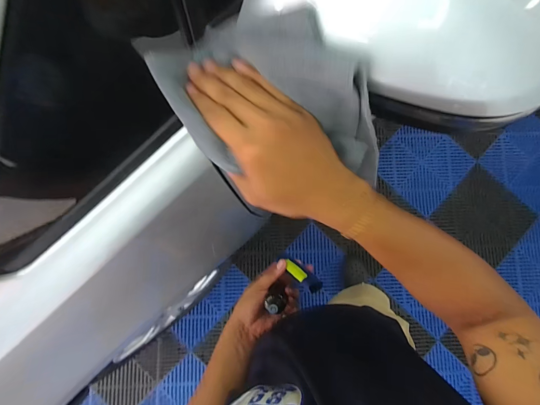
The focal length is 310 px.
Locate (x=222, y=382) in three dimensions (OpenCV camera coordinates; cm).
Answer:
(-7.0, 27.5, 47.9)

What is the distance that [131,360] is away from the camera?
145.3cm

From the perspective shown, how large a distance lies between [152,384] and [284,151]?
1565 mm

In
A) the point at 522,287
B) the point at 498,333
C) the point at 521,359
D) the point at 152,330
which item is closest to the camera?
the point at 521,359

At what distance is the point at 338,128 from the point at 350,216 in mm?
86

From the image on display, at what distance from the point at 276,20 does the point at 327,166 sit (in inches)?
4.66

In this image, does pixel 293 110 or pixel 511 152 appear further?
pixel 511 152

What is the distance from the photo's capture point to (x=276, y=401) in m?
0.304

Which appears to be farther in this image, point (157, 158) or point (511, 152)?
point (511, 152)

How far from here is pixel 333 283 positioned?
4.719 ft

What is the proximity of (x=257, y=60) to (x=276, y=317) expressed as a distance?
0.424 m

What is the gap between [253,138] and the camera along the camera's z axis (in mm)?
242

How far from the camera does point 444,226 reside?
1.445 m

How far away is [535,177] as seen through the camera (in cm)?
143.7

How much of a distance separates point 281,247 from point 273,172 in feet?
4.156

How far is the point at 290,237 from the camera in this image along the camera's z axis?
148.7cm

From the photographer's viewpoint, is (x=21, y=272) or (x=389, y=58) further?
(x=21, y=272)

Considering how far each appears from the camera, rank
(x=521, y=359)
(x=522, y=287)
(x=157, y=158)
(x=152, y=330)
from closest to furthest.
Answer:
(x=521, y=359)
(x=157, y=158)
(x=152, y=330)
(x=522, y=287)

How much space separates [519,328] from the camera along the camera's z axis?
0.262 meters

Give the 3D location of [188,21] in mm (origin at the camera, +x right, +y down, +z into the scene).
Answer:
(-78, -177, 309)

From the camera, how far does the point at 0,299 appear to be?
412 millimetres

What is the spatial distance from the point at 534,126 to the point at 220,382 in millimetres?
1797

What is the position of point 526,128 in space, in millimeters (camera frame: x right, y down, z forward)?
(1290, -371, 1398)
